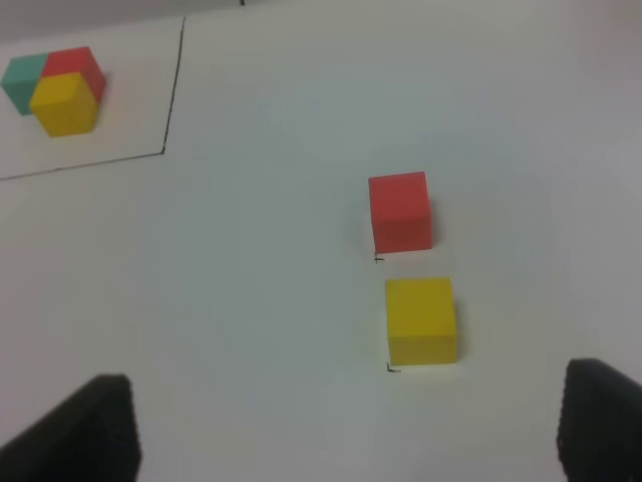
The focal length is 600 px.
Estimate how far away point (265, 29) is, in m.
0.65
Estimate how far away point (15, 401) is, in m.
0.41
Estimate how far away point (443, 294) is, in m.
0.36
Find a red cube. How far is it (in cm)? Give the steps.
Position in the image: (400, 211)
Edge pixels: (396, 175), (405, 251)
Size in pixels = √((405 − 396)² + (251 − 175)²) = 77 px
Real size ≈ 5.4 cm
Distance from the camera = focal length × real size / size in pixels = 600 × 5.4 / 77 = 42.1 cm
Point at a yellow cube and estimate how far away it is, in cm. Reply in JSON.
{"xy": [420, 319], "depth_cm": 35.6}
